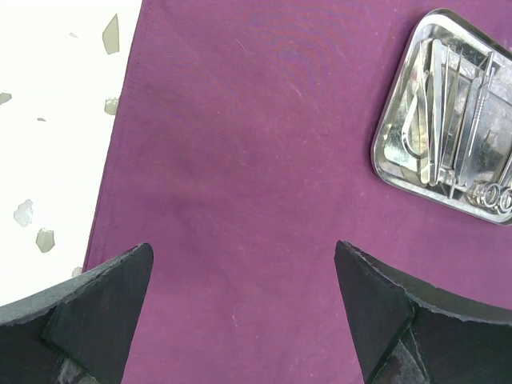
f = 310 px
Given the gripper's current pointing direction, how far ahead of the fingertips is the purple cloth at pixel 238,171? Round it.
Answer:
11cm or so.
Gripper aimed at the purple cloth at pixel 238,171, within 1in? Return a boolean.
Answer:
False
